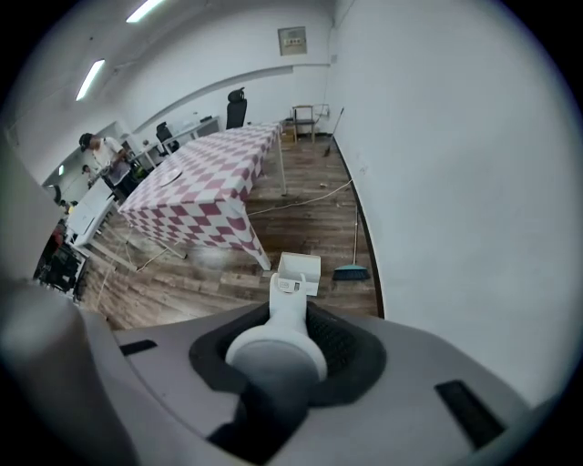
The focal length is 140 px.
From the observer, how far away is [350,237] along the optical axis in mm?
1148

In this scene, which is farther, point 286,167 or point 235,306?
point 286,167

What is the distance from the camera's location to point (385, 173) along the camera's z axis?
780mm

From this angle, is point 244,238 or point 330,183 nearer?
point 244,238

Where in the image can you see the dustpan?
(300, 271)

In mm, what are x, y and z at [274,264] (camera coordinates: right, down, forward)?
(-122, 218, 1078)

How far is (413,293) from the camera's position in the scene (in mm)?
507

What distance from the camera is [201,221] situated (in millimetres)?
541

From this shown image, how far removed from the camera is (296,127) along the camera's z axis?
8.016 feet

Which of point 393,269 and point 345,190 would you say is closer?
point 393,269

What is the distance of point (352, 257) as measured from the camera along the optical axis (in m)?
1.04

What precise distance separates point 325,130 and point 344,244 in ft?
8.81

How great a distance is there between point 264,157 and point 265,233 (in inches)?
27.77

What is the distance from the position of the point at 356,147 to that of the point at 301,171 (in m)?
0.77

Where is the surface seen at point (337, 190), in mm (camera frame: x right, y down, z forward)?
(548, -536, 1499)

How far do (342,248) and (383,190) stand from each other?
54.6 cm

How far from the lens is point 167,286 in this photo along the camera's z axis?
1023 mm

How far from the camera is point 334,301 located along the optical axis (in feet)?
2.88
